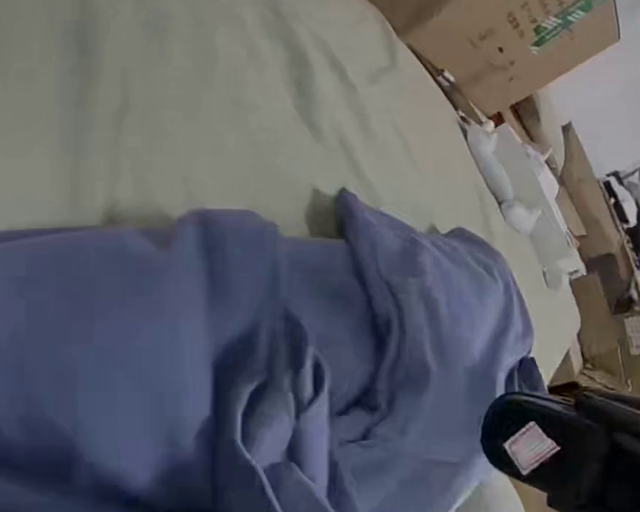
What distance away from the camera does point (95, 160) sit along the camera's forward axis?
135mm

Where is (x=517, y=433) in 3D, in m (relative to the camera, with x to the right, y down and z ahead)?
(0.091, 0.069, 0.160)

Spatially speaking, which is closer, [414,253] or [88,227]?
[88,227]

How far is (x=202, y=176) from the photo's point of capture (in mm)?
171

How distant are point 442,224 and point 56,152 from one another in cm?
30.5

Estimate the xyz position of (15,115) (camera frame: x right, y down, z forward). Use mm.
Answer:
(-104, -59, 119)

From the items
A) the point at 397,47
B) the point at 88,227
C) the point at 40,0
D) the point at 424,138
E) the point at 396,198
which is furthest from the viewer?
the point at 397,47

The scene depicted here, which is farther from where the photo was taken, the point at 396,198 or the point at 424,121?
the point at 424,121

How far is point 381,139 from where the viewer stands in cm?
33.8

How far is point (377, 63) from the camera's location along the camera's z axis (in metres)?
0.468

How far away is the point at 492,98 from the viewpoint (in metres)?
1.016

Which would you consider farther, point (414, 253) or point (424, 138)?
point (424, 138)

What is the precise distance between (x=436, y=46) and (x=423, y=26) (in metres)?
0.072

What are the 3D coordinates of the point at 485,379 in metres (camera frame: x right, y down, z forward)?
(0.093, 0.061, 0.212)

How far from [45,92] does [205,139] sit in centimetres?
7.4

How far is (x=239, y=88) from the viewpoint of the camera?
8.84 inches

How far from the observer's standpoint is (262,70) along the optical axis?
25.4 centimetres

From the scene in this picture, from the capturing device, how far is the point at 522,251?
0.623 metres

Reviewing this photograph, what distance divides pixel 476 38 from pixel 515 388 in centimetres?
76.4

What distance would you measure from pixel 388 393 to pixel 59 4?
9.67 inches

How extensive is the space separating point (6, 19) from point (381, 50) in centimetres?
47.4

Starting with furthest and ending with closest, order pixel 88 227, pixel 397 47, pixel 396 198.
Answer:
1. pixel 397 47
2. pixel 396 198
3. pixel 88 227

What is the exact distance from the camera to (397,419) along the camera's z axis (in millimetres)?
171
